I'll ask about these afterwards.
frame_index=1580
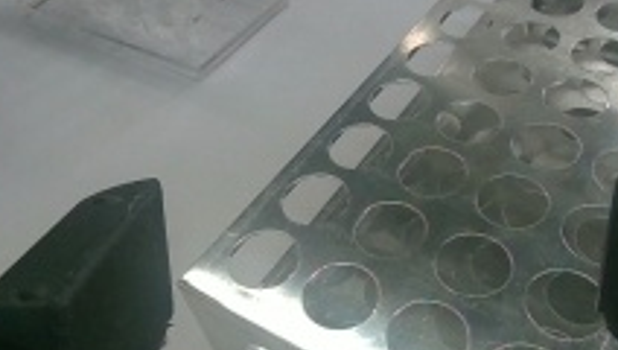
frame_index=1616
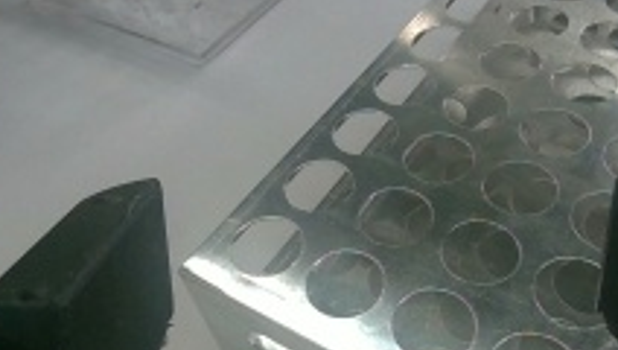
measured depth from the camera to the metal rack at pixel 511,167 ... 17 centimetres
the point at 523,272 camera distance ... 15 centimetres
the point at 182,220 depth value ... 27 centimetres
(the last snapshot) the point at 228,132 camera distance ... 31 centimetres
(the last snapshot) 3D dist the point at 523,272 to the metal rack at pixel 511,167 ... 3 centimetres
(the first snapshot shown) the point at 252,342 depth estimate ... 16 centimetres
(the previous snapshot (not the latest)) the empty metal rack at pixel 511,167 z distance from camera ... 17 centimetres
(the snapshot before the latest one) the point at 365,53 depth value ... 34 centimetres
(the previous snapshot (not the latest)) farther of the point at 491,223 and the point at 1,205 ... the point at 1,205
